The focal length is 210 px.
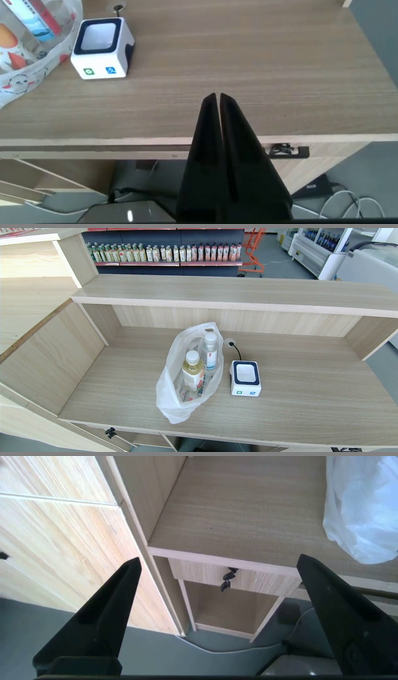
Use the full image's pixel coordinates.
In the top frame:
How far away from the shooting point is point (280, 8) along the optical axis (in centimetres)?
53.9

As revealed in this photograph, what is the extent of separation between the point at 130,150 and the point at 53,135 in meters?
0.14

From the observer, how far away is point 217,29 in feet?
1.67

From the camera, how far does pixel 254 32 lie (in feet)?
1.62

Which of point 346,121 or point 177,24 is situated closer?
point 346,121

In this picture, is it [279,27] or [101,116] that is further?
[279,27]

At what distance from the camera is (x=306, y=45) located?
1.519 feet

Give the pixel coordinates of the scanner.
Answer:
(102,48)

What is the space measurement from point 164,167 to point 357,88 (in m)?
0.89

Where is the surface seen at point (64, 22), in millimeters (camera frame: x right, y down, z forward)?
(-352, -235, 552)

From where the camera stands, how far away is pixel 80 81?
1.470 feet

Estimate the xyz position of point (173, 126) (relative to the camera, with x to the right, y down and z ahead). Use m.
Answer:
(-0.045, 0.025, 0.376)

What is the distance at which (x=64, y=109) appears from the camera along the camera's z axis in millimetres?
412

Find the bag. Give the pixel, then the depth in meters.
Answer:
(30, 54), 0.440 meters

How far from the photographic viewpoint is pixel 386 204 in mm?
983

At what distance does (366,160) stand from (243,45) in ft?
3.50

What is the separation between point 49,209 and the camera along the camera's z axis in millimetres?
1018

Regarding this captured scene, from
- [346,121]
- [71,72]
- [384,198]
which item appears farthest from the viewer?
[384,198]

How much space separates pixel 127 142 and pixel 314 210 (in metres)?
0.99
